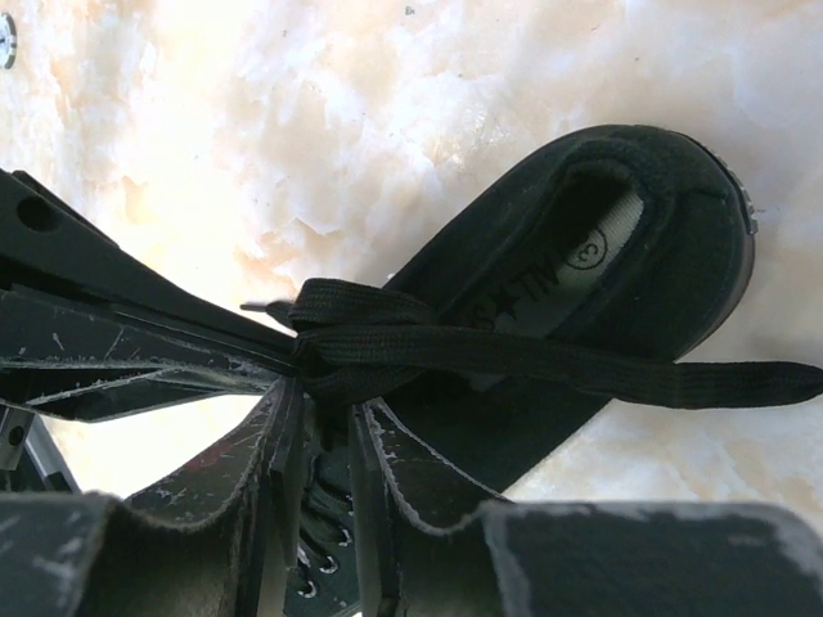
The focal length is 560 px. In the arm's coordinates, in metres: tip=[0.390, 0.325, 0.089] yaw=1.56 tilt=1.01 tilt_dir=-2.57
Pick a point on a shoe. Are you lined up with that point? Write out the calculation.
Shoe: at (592, 257)
Going straight down, the gripper lands at: (322, 388)
Gap right in the image ≈ 0.061 m
Gap up in the image ≈ 0.036 m
Image right, in the arm's axes = (cos(yaw), sin(yaw)) = (cos(1.56), sin(1.56)) = (0.011, 1.000)
Image up, in the arm's axes = (-sin(yaw), cos(yaw)) = (-1.000, 0.011)
Move = gap right × image right + gap up × image up = 0.061 × (0.011, 1.000) + 0.036 × (-1.000, 0.011) = (-0.035, 0.061) m
Target = tip + move = (0.390, 0.325) + (-0.035, 0.061) = (0.355, 0.386) m
Distance to move = √((-0.035)² + 0.061²) = 0.070 m
Lined up (within 0.02 m)? 0.070 ≥ 0.02, so no
